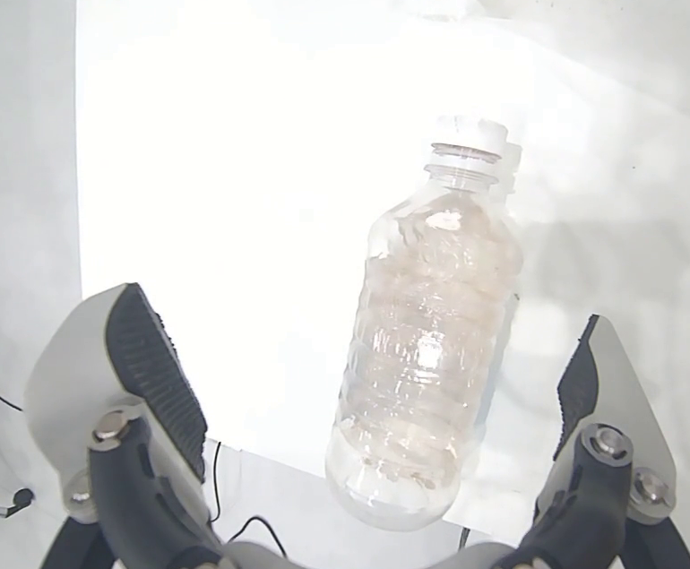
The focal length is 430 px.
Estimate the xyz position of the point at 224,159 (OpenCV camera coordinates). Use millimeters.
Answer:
(-69, -72, 252)

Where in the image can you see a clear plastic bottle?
[430,334]

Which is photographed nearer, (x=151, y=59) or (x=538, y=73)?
(x=538, y=73)

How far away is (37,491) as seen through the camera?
4.609ft

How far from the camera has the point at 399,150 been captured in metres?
0.213

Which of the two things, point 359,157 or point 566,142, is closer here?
point 566,142

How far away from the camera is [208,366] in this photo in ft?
0.939

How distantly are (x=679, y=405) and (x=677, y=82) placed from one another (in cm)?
14.2

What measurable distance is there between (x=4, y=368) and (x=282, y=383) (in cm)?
153.0

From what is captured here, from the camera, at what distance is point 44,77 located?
44.38 inches

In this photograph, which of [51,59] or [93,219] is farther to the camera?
[51,59]

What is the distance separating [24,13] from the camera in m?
1.120

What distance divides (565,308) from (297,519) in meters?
1.035

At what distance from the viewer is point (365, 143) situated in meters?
0.218

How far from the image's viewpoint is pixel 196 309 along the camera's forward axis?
0.922 feet

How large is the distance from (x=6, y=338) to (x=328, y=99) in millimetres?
1547

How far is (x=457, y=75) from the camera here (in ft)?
0.658

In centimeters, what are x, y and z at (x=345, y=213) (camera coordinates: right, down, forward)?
(0.0, -3.7, 22.8)
